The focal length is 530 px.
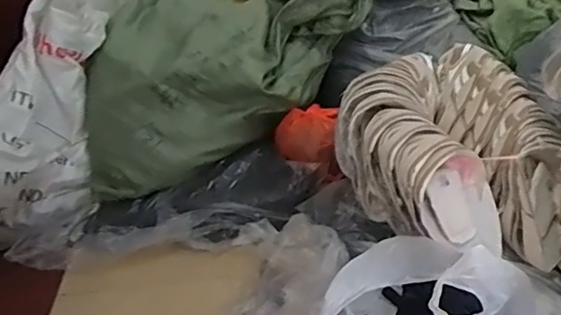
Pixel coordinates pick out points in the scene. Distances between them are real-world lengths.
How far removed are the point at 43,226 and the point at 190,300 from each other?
413 millimetres

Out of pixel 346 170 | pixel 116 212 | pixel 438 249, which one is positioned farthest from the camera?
pixel 116 212

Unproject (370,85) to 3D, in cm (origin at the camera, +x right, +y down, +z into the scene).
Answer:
(17.8, -14.3, 103.7)

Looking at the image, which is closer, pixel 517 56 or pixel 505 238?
pixel 505 238

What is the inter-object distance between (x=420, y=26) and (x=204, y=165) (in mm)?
697

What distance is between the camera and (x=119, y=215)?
4.253 feet

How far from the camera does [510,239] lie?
2.867 ft

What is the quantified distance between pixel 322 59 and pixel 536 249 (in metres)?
0.69

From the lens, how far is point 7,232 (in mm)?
1282

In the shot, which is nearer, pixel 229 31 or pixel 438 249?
pixel 438 249

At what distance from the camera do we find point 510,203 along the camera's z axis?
0.92 metres

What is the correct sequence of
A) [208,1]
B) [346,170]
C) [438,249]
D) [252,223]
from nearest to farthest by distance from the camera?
1. [438,249]
2. [346,170]
3. [252,223]
4. [208,1]

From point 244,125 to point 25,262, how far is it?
594 mm

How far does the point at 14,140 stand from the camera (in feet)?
3.87

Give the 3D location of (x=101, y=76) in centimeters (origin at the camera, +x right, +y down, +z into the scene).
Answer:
(-41.1, -19.0, 129.8)

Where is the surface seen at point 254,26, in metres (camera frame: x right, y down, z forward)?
(-0.061, -0.329, 1.339)

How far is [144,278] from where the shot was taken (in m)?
1.21

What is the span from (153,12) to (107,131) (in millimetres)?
346

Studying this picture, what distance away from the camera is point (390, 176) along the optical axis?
0.91 m

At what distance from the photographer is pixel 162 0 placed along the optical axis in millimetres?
1456

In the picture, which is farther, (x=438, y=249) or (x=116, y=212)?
(x=116, y=212)

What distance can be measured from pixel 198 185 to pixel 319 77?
1.312 ft

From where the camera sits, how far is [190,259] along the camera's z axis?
1223mm
